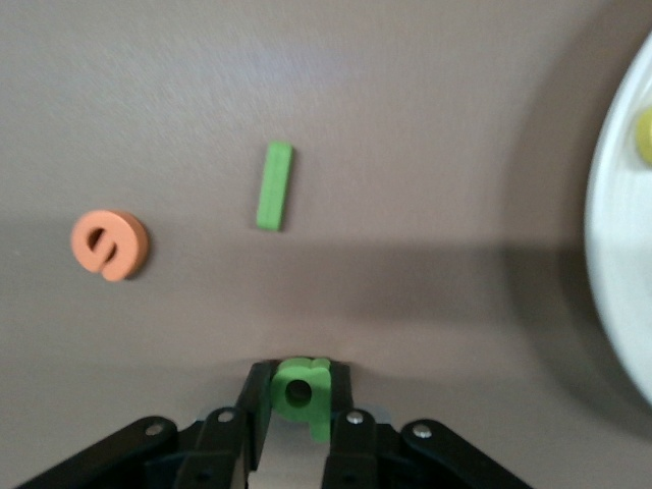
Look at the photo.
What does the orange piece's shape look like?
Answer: It is shaped like a lowercase letter "e".
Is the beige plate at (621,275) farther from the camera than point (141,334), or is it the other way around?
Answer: Point (141,334)
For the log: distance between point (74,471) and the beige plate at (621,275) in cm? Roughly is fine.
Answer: About 18 cm
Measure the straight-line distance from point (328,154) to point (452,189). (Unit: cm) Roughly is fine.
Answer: About 5 cm
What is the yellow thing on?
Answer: The white plate or dish
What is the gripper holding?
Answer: It is holding a green letter-like piece with a round hole in it.
